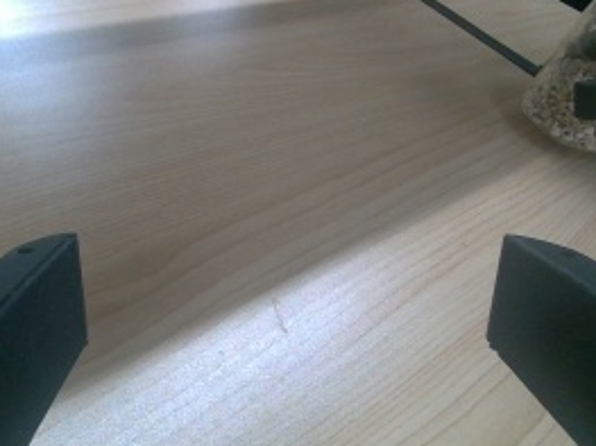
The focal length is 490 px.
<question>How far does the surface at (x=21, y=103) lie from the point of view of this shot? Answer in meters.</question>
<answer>roughly 0.235 m</answer>
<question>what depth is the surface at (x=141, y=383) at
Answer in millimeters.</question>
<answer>roughly 160 mm</answer>
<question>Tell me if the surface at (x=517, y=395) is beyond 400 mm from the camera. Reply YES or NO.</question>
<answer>NO</answer>
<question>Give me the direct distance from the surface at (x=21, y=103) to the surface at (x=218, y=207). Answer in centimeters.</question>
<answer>roughly 11.7 cm</answer>
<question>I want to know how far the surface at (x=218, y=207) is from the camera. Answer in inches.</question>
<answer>roughly 8.7 in</answer>
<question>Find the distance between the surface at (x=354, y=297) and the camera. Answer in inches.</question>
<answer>roughly 8.3 in</answer>
